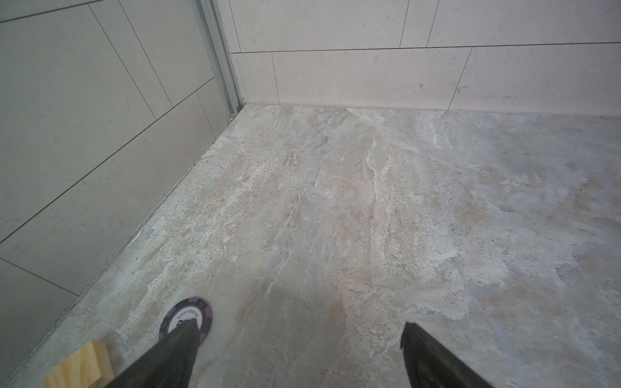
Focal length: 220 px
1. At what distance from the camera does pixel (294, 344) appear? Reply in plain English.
Pixel (294, 344) sits 15.9cm from the camera.
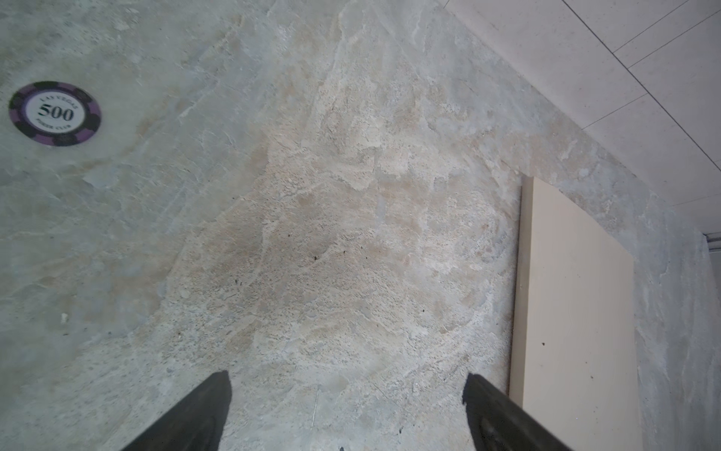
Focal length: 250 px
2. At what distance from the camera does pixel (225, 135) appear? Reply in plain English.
Pixel (225, 135) sits 19.3cm from the camera.
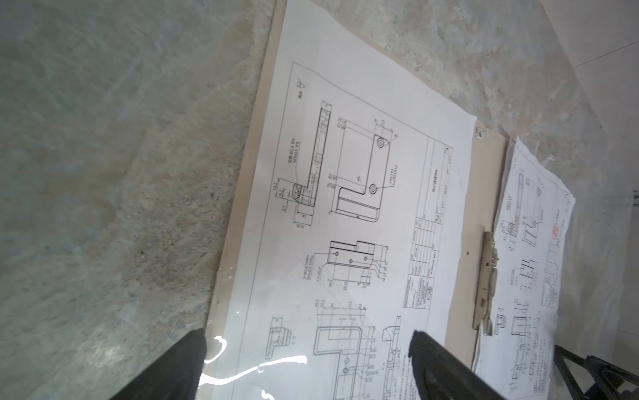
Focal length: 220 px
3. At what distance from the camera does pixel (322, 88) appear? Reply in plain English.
Pixel (322, 88) sits 15.6cm from the camera.
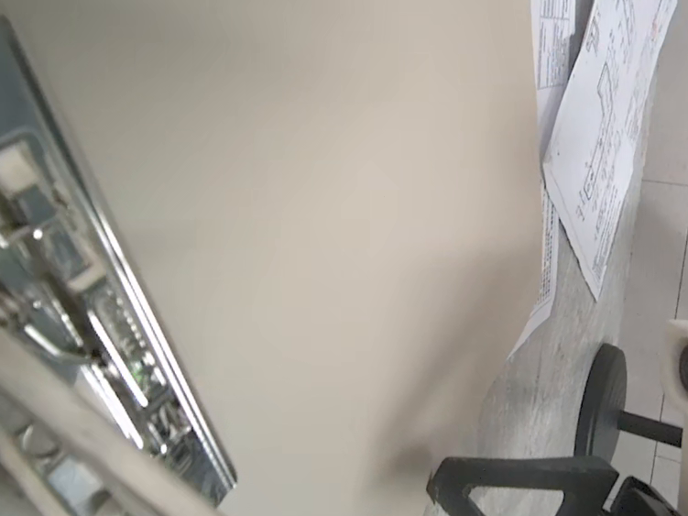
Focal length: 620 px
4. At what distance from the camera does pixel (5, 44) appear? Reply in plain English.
Pixel (5, 44) sits 10.1cm from the camera.
